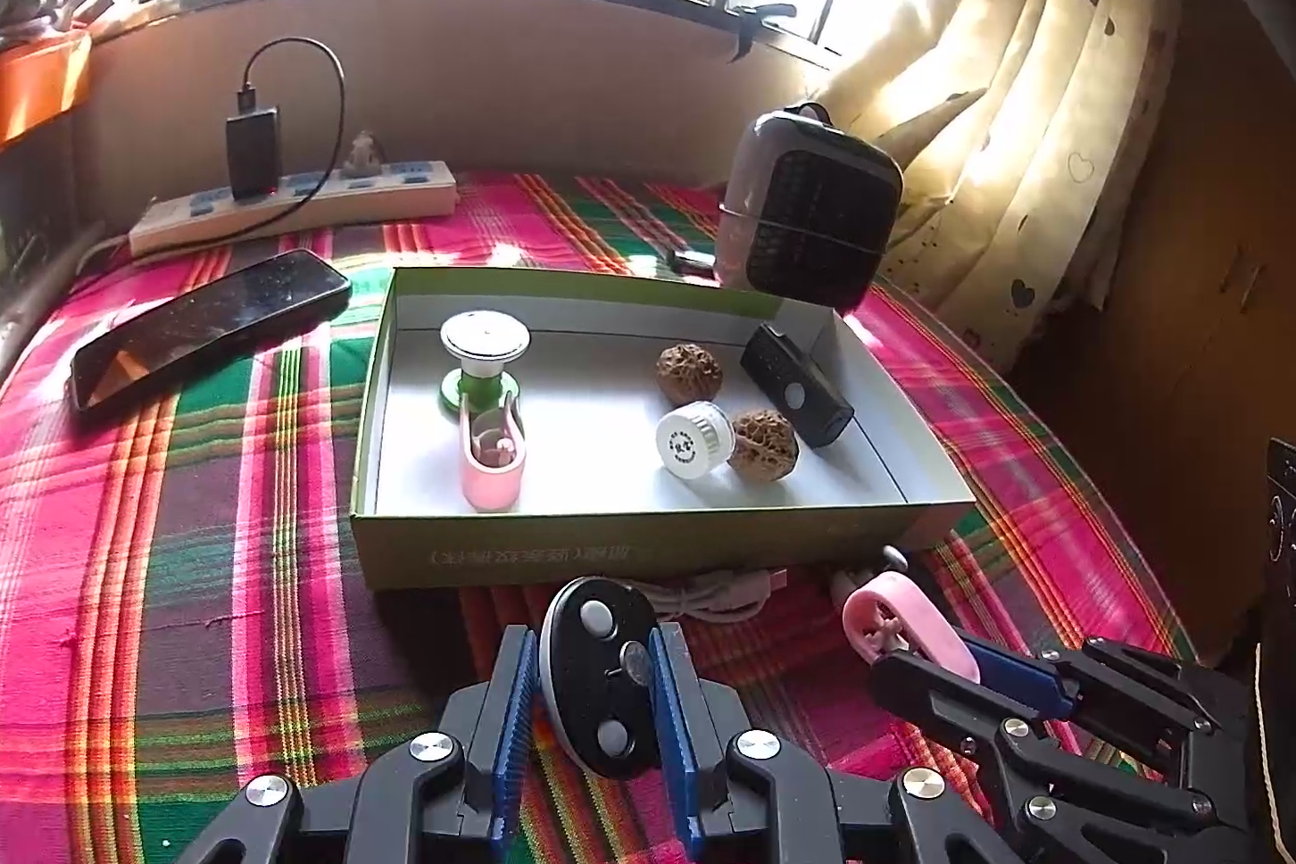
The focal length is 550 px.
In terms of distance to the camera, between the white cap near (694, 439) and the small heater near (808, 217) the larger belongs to the small heater.
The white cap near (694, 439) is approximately 3.0 cm in width.
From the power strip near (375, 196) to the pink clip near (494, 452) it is 27.1 cm.
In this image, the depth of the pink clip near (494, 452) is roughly 18.8 cm.
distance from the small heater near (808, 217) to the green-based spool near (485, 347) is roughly 22.6 cm
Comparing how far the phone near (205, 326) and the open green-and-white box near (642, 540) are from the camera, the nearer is the open green-and-white box.
